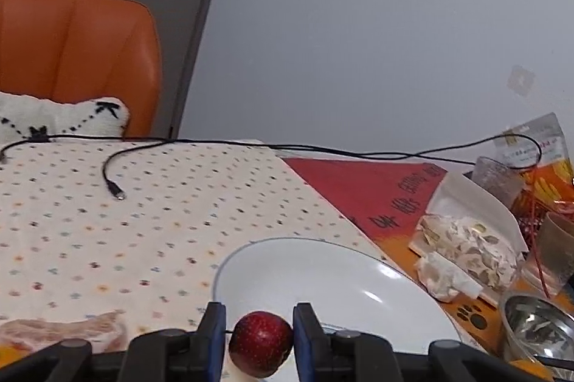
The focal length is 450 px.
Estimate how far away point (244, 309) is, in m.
0.338
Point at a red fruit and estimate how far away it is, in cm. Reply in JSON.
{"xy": [261, 342], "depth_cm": 13.6}
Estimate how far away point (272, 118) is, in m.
1.457
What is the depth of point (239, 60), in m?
1.595
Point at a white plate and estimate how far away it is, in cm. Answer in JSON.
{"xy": [352, 293], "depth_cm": 40.0}
